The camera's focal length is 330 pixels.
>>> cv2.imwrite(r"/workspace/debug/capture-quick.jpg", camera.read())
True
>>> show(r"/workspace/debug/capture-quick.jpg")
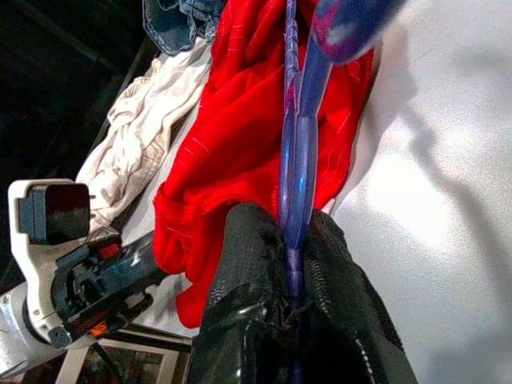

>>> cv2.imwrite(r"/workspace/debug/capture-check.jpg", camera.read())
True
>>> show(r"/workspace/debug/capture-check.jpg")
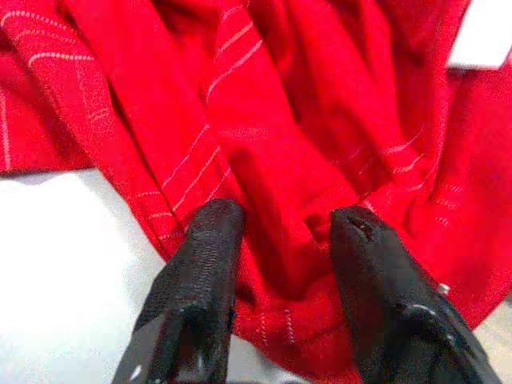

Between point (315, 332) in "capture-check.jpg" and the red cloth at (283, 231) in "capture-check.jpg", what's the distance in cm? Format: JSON {"value_cm": 3}
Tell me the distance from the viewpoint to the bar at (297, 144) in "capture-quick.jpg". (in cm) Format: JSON {"value_cm": 7}
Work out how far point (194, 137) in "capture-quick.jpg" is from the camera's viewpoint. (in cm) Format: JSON {"value_cm": 18}
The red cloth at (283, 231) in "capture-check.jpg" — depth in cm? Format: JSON {"value_cm": 10}
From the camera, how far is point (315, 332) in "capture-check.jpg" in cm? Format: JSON {"value_cm": 9}
